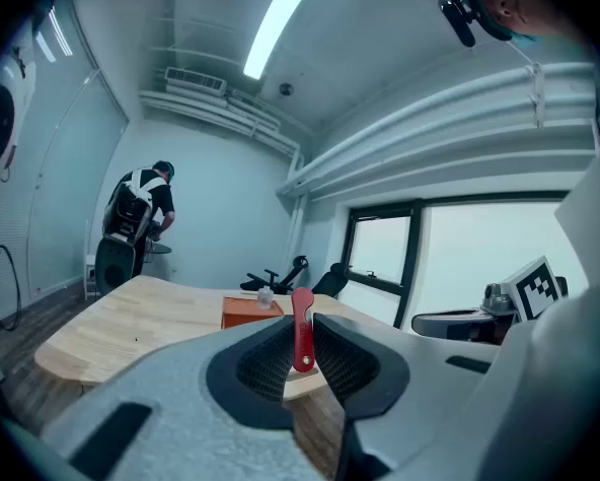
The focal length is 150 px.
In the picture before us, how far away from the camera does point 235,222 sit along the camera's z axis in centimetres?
230.1

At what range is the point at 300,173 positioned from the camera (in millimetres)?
1806

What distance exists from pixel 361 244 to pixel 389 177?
33.99 inches

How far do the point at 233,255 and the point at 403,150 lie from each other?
249.4 centimetres

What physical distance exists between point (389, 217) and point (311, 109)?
2082 mm

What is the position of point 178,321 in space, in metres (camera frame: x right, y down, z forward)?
(-0.428, 0.288, 0.423)

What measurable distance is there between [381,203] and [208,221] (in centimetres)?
237.3

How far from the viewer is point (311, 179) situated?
1.934m

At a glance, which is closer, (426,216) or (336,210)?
(426,216)

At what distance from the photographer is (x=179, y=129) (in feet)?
5.665

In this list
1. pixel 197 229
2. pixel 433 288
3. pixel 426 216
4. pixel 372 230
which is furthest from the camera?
pixel 197 229

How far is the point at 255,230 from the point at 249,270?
0.663 m

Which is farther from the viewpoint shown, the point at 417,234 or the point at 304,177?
the point at 304,177

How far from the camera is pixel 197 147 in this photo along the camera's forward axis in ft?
6.268

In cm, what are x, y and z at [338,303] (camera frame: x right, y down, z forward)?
(28.9, 48.2, 110.2)

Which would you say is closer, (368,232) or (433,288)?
(433,288)

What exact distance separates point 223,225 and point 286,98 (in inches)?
88.38

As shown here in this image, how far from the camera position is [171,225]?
1.828 meters

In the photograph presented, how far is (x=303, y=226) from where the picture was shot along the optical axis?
8.370 feet

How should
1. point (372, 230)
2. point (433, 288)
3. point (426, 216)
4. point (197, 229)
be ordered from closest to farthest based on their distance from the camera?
point (433, 288) → point (426, 216) → point (372, 230) → point (197, 229)

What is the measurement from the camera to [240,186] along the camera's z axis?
2.306m

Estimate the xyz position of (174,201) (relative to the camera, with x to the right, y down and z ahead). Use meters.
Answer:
(-1.817, -0.568, 1.824)

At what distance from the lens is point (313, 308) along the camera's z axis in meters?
0.911
